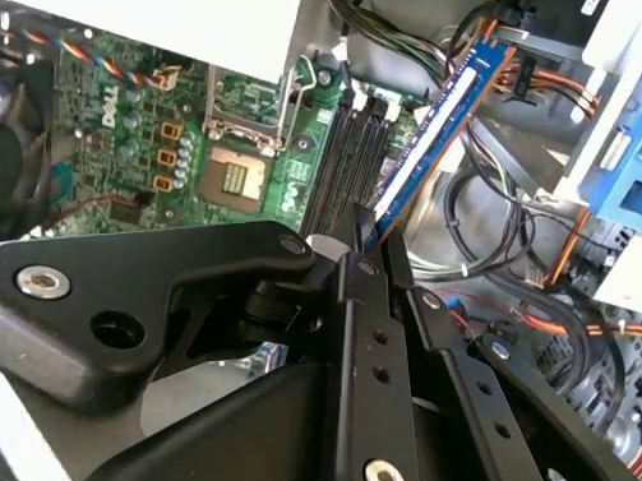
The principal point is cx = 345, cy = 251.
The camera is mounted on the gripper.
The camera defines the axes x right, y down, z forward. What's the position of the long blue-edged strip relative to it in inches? 1.5, -2.1, 5.3
